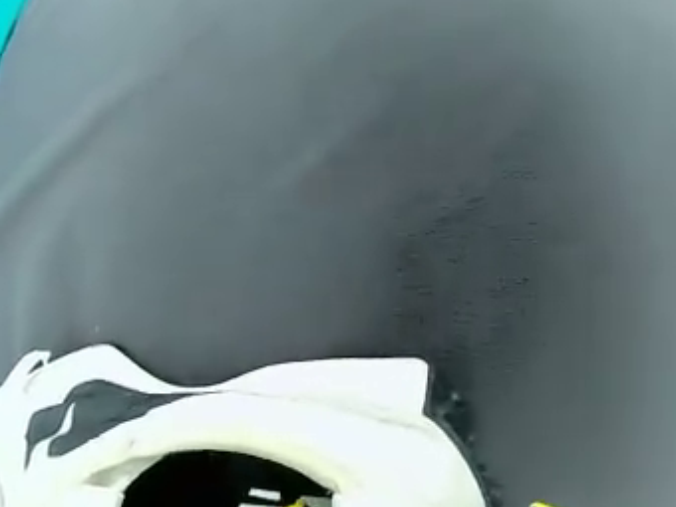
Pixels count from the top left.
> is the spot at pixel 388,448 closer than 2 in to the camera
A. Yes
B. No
B
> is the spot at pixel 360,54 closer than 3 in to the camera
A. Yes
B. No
B
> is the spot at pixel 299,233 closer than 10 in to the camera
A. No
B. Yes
B
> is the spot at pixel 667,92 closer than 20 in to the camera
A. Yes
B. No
A
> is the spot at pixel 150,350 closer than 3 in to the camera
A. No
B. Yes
A
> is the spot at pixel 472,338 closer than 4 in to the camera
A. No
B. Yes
A
